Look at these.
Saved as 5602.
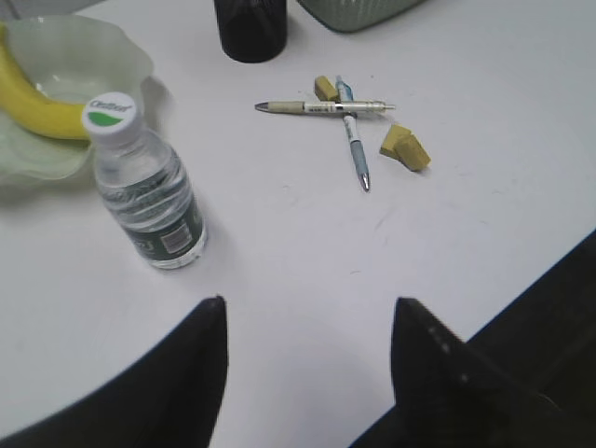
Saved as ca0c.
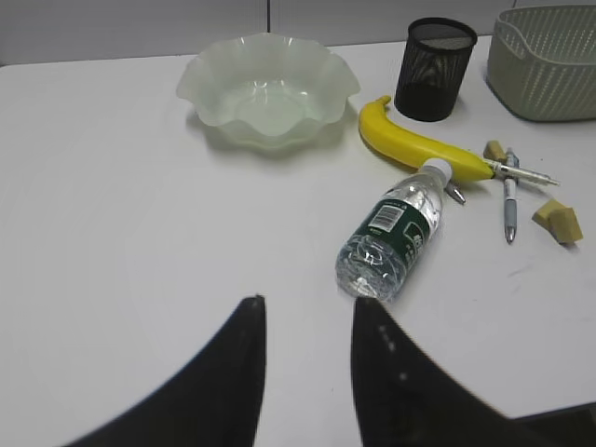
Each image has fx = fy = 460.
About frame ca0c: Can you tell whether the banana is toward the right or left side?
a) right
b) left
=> a
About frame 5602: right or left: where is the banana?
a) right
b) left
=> b
